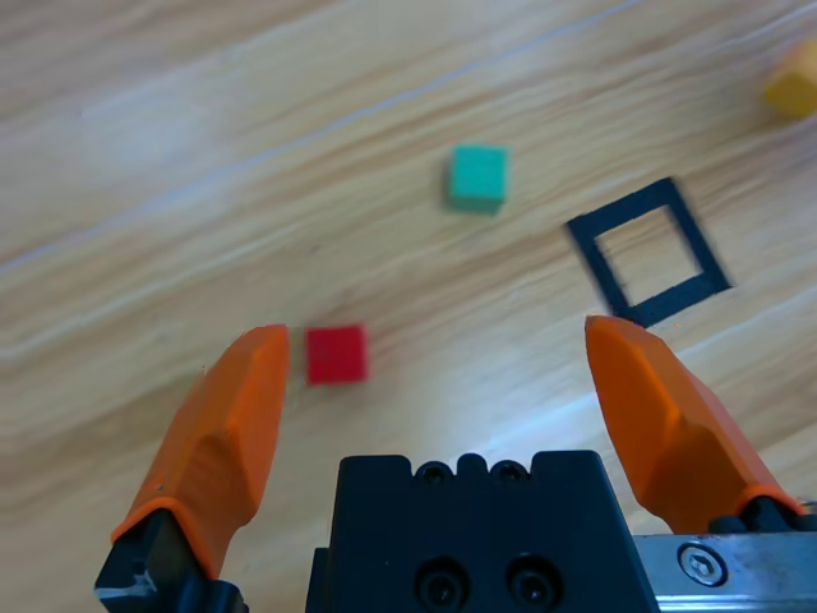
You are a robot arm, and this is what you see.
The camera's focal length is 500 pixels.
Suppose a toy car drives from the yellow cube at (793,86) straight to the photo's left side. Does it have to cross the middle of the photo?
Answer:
yes
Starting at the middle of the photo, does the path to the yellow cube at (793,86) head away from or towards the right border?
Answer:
towards
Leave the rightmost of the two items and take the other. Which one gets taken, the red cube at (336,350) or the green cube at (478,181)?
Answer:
the red cube
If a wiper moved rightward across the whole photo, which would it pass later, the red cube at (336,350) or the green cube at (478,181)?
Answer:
the green cube
